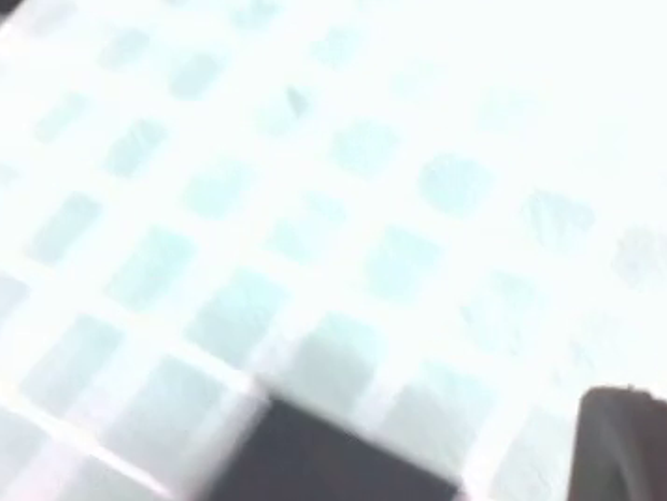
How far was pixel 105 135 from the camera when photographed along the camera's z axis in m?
0.460

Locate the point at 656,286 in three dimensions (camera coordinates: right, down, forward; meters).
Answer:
(0.111, 0.013, 0.405)

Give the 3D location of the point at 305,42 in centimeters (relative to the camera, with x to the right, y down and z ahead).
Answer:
(-1.2, -9.1, 49.0)

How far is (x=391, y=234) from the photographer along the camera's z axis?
422 mm

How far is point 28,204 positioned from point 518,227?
7.42 inches

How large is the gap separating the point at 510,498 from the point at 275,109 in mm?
190

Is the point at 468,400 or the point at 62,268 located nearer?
the point at 468,400

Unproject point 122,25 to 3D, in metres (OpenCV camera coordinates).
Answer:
(-0.095, -0.102, 0.502)

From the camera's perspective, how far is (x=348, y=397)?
0.380 meters

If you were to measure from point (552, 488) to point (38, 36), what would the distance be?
298mm

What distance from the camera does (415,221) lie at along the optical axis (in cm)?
42.6

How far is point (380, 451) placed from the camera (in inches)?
14.41

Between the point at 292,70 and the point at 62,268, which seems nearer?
the point at 62,268

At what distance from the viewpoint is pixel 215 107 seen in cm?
46.8

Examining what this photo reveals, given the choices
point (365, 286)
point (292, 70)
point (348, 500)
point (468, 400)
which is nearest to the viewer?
point (348, 500)

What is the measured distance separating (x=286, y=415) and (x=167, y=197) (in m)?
0.110

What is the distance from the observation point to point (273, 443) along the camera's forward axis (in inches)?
14.46

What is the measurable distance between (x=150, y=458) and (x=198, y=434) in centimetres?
1.8

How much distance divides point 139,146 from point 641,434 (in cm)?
37.3

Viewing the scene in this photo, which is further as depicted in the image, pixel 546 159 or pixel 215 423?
pixel 546 159

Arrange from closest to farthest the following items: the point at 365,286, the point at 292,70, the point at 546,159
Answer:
the point at 365,286, the point at 546,159, the point at 292,70

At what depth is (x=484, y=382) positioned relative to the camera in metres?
0.382

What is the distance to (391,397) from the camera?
1.244 ft
